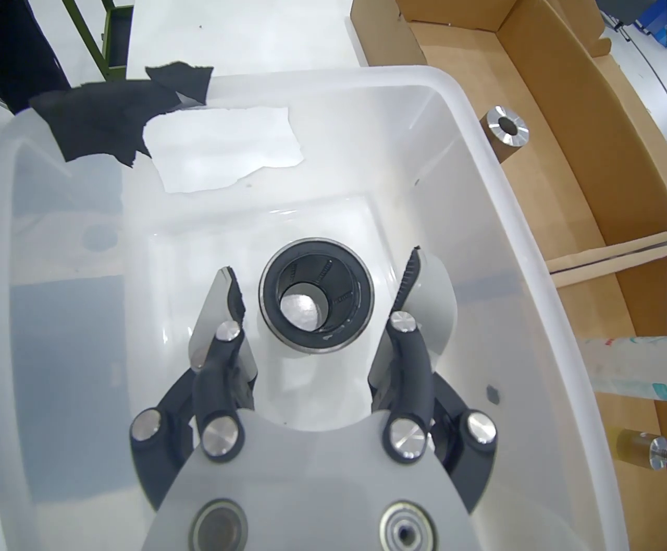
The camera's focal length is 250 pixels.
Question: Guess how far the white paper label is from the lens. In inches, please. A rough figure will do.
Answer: 5 inches.

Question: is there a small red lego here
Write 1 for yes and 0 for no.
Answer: 0

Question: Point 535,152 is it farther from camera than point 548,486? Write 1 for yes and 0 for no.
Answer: 1

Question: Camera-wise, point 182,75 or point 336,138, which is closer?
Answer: Point 182,75.

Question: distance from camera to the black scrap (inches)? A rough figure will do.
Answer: 4 inches.

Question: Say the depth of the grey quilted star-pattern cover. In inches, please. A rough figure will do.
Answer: Not in frame.

